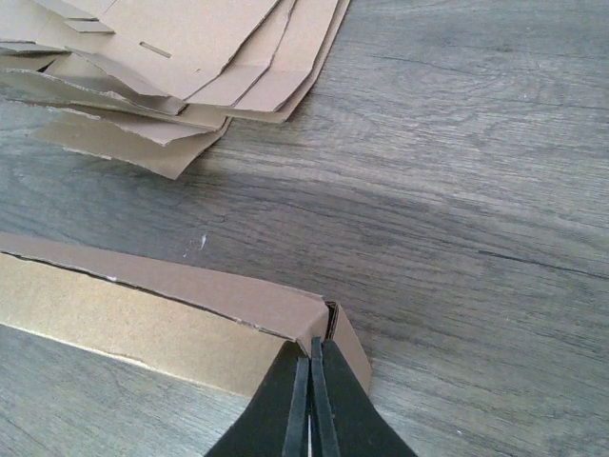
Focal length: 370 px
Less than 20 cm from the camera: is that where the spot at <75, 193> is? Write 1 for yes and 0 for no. 0
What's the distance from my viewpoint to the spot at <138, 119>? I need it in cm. 29.2 cm
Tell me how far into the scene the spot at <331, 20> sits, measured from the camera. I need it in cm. 31.2 cm
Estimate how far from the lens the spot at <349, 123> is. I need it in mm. 281 mm
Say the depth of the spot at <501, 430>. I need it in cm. 19.0 cm
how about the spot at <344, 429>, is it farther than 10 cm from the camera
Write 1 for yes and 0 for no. 0
